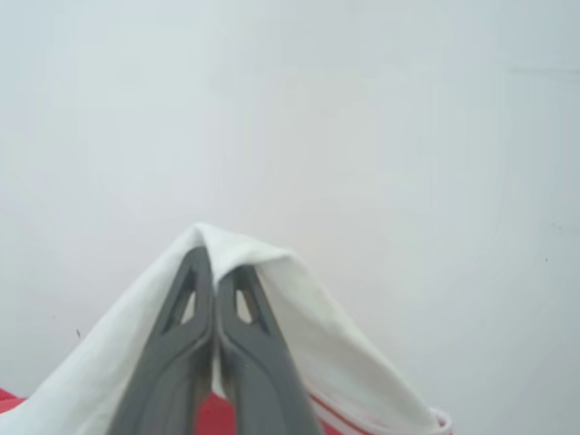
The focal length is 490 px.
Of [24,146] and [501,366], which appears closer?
[501,366]

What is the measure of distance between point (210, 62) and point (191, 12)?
42 mm

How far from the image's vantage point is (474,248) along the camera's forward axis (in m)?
0.374

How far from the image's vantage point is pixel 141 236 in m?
0.424

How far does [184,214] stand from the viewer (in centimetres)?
41.2

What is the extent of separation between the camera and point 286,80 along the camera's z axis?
37.2 centimetres

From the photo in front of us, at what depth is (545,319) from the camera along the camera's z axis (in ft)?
1.226

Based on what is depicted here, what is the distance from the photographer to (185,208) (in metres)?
0.410

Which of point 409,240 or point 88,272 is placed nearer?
point 409,240

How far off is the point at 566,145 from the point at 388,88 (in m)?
0.125

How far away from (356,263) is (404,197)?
64mm

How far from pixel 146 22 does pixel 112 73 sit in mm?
52

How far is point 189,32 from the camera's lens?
1.234ft

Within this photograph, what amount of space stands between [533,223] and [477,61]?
0.122m

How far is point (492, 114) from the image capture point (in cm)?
35.3

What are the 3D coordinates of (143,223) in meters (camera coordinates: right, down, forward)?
(-0.131, 0.006, 0.421)

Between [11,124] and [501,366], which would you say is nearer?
[501,366]

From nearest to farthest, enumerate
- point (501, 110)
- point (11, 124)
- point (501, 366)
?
point (501, 110) < point (501, 366) < point (11, 124)

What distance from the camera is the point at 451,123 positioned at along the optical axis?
35.9 centimetres

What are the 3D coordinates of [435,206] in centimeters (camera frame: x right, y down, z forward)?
(10.7, -0.9, 37.4)

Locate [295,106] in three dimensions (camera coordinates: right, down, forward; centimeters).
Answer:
(0.4, -8.6, 37.5)

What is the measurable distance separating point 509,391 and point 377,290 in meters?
0.122

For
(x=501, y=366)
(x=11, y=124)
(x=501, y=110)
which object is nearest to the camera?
(x=501, y=110)
